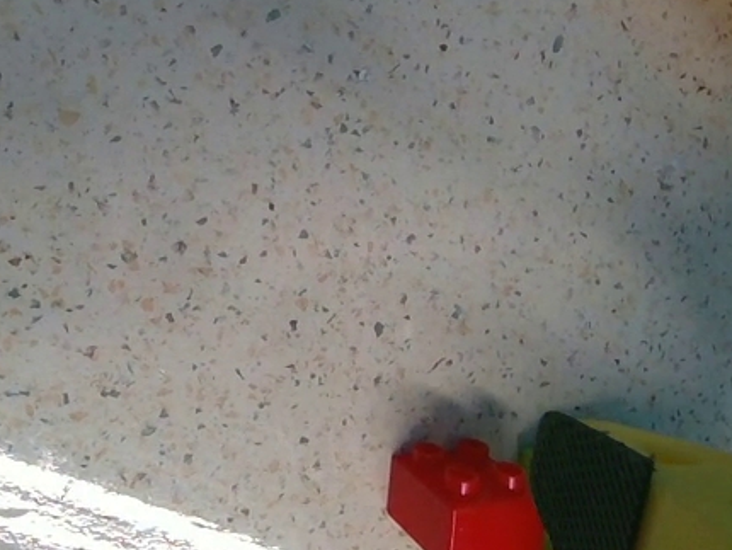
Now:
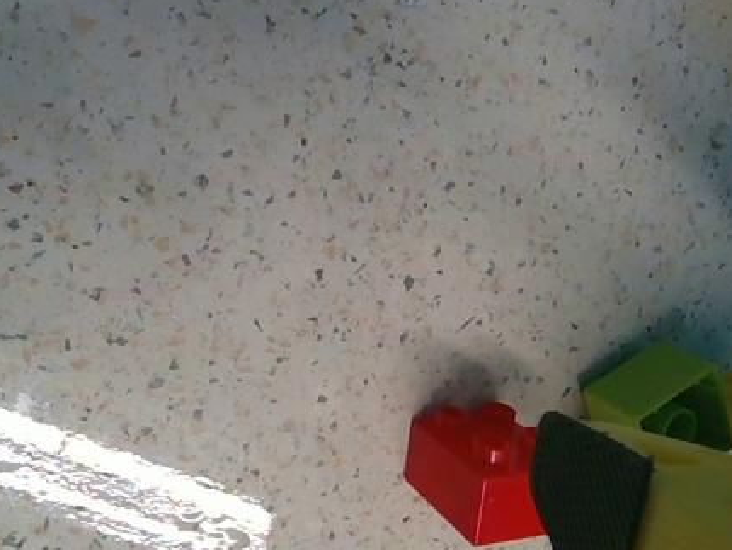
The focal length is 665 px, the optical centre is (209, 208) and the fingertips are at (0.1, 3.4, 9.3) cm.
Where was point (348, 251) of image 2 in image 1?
[319, 302]
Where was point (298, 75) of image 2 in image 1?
[263, 148]
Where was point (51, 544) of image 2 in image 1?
out of view
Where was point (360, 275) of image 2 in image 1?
[331, 323]
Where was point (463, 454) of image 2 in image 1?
[436, 488]
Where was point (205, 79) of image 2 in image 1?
[178, 157]
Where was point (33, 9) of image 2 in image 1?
[24, 107]
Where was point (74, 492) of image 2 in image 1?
[77, 535]
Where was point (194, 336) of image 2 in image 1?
[181, 386]
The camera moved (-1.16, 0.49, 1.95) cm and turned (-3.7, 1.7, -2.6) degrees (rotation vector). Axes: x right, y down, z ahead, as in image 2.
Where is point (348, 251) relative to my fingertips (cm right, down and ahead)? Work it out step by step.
In image 1: (319, 302)
Lens distortion: small
Corrected for the turn = (319, 302) rotated by (3.7, -1.7, 2.6) degrees = (295, 263)
Parallax in x = 295 - 348 = -53 px
Pixels from centre = 295 - 209 = 86 px
Depth = (focal length × move right - pixels from centre × move ahead) / parallax = (665 × (-1.16) - 86 × 1.95) / (-53) = (-771.4 - 167.7) / (-53) = -939.1 / (-53) = 17.7 cm
Right of the camera = (x - centre x) × depth / focal length = (348 - 209) × 17.7 / 665 = 3.7 cm
Down from the camera = (y - centre y) × depth / focal length = (251 - 208) × 17.7 / 665 = 1.1 cm
Offset = (right, down, depth) - fingertips = (3.7, 1.1, 17.7) - (0.1, 3.4, 9.3) = (3.6, -2.3, 8.4) cm
Between the fingers? no
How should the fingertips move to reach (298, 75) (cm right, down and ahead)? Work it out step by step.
In image 1: (263, 148)
Lens distortion: small
Corrected for the turn = (263, 148) rotated by (3.7, -1.7, 2.6) degrees = (247, 107)
Parallax in x = 247 - 298 = -51 px
Pixels from centre = 247 - 209 = 38 px
Depth = (focal length × move right - pixels from centre × move ahead) / parallax = (665 × (-1.16) - 38 × 1.95) / (-51) = (-771.4 - 74.1) / (-51) = -845.5 / (-51) = 16.6 cm
Right of the camera = (x - centre x) × depth / focal length = (298 - 209) × 16.6 / 665 = 2.2 cm
Down from the camera = (y - centre y) × depth / focal length = (75 - 208) × 16.6 / 665 = -3.3 cm
Offset = (right, down, depth) - fingertips = (2.2, -3.3, 16.6) - (0.1, 3.4, 9.3) = (2.1, -6.7, 7.3) cm
Between the fingers? no
